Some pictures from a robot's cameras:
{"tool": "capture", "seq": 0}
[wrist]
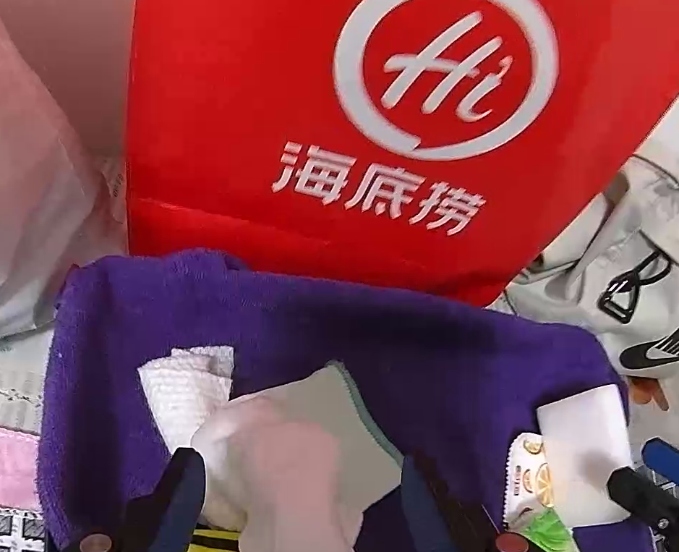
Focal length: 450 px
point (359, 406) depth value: 21 cm
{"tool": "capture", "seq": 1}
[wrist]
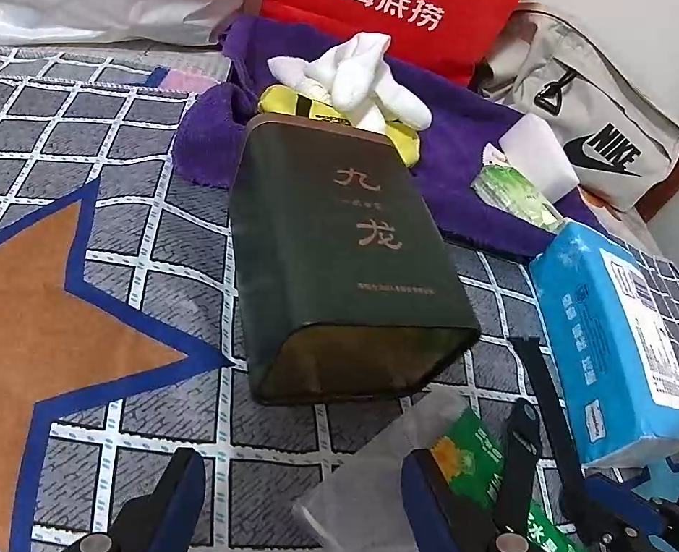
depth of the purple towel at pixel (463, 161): 38 cm
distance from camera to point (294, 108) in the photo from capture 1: 27 cm
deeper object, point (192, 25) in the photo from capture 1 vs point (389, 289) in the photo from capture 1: Point (192, 25) in the photo from capture 1
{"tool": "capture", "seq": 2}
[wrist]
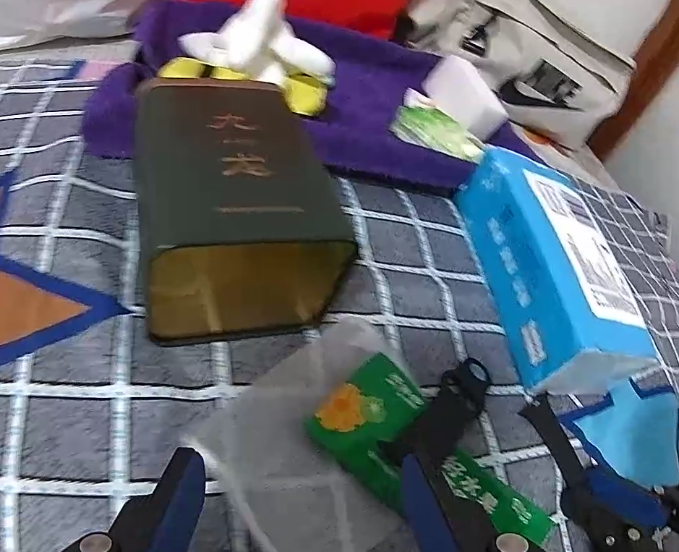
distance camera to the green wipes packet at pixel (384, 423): 18 cm
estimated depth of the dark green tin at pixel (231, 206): 15 cm
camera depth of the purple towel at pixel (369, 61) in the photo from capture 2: 43 cm
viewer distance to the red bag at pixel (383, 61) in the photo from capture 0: 15 cm
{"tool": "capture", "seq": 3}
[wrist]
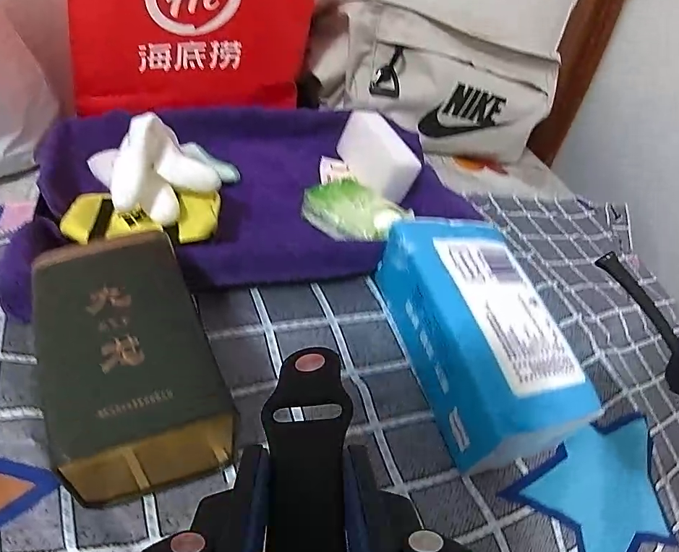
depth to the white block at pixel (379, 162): 38 cm
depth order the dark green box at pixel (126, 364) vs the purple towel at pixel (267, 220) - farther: The purple towel
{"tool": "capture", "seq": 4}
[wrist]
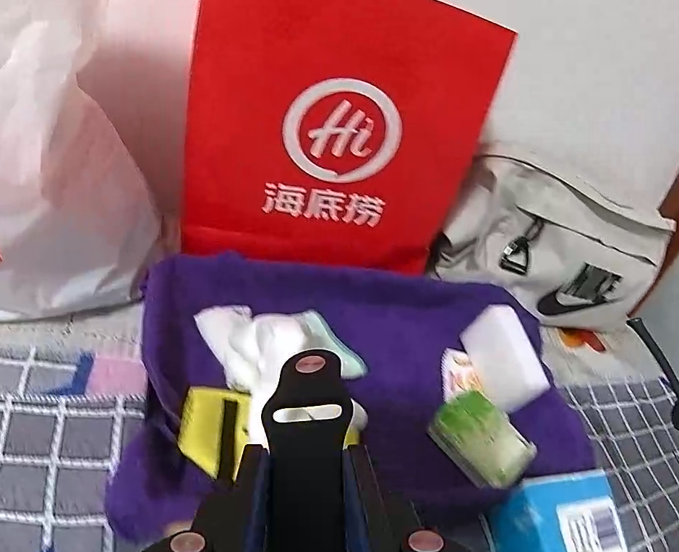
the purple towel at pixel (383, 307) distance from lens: 41 cm
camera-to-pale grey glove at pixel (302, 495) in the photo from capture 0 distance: 12 cm
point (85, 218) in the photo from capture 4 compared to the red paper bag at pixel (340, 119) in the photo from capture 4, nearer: Point (85, 218) in the photo from capture 4
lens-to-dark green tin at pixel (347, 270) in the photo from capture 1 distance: 15 cm
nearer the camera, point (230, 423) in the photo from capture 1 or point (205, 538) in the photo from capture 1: Point (205, 538) in the photo from capture 1
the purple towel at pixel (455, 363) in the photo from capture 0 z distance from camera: 26 cm
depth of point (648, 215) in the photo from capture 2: 54 cm
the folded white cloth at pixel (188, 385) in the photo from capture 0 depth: 18 cm
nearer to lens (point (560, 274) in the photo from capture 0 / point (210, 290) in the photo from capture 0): Point (210, 290) in the photo from capture 0
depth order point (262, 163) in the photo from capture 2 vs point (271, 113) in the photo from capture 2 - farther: Point (271, 113) in the photo from capture 2
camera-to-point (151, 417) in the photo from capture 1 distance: 15 cm
